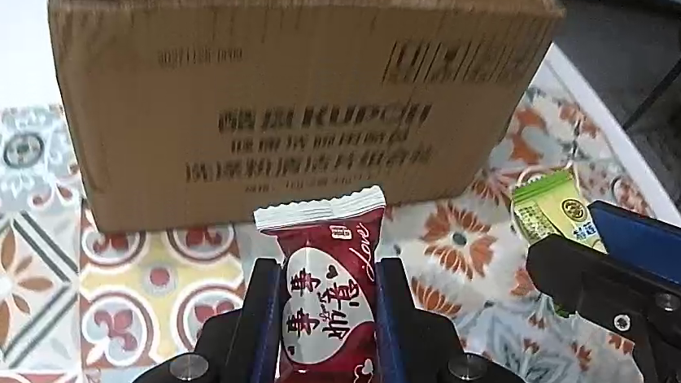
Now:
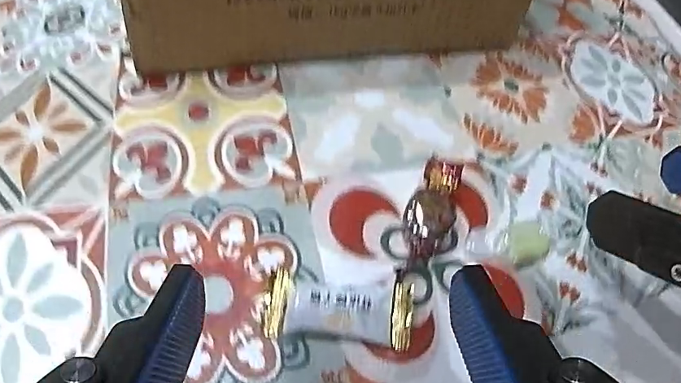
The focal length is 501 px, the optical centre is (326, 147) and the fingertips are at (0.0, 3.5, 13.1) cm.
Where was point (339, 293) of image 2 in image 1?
out of view
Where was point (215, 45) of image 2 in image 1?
[174, 212]
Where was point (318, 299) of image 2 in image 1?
out of view
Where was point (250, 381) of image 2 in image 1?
out of view
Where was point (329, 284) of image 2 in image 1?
out of view
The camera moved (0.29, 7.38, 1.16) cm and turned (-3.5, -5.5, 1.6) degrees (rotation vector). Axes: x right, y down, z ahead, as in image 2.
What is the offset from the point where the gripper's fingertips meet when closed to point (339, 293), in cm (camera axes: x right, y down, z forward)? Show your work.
Same point in image 1: out of view, so can't triangulate
Estimated depth: about 18.6 cm
Right of the camera: about 0.5 cm
Down from the camera: about 5.6 cm
Offset = (right, down, depth) - fingertips = (0.5, 5.6, 18.6) - (0.0, 3.5, 13.1) = (0.5, 2.1, 5.5) cm
Is that point where the fingertips would close? no
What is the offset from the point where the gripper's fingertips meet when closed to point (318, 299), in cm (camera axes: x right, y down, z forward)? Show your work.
Same point in image 1: out of view, so can't triangulate
Estimated depth: about 18.4 cm
Right of the camera = (x - centre x) * depth / focal length = (318 - 326) * 18.4 / 501 = -0.3 cm
Down from the camera = (y - centre y) * depth / focal length = (299 - 147) * 18.4 / 501 = 5.6 cm
Offset = (right, down, depth) - fingertips = (-0.3, 5.6, 18.4) - (0.0, 3.5, 13.1) = (-0.3, 2.1, 5.3) cm
Is that point where the fingertips would close? no
